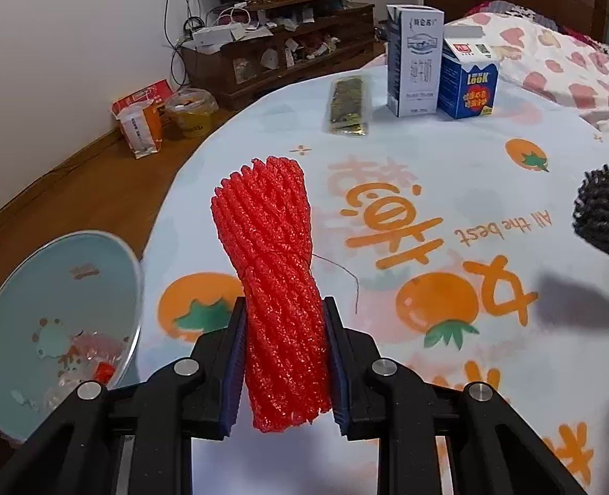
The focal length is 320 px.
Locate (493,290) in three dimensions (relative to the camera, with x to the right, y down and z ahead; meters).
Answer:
(0.131, 0.031, 0.195)

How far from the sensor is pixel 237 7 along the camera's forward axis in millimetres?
1452

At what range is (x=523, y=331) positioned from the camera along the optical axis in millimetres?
172

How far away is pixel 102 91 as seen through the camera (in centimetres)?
144.7

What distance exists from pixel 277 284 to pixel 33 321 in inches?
14.17

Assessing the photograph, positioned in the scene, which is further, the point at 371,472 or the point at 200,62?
the point at 200,62

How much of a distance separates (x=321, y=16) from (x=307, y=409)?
7.892 ft

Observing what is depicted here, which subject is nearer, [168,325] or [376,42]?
[168,325]

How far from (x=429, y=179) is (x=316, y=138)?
0.406ft

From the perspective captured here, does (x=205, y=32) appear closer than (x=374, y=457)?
No

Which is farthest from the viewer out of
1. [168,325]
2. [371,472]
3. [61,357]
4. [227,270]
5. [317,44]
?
[317,44]

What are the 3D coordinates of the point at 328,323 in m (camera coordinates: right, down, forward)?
(0.008, 0.024, 0.100)

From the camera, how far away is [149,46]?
149.5 cm

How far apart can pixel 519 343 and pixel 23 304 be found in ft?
1.525

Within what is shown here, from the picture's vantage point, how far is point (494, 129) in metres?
0.319

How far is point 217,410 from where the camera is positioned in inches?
2.51

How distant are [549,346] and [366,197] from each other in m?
0.185

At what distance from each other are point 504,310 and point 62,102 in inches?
80.28

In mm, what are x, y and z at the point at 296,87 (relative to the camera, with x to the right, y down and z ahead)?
(-9, -218, 405)

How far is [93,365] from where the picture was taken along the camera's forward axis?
1.019 ft

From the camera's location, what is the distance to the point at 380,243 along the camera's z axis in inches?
9.11

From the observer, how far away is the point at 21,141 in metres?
1.217

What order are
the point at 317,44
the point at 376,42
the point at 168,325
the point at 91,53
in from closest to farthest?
1. the point at 168,325
2. the point at 91,53
3. the point at 317,44
4. the point at 376,42
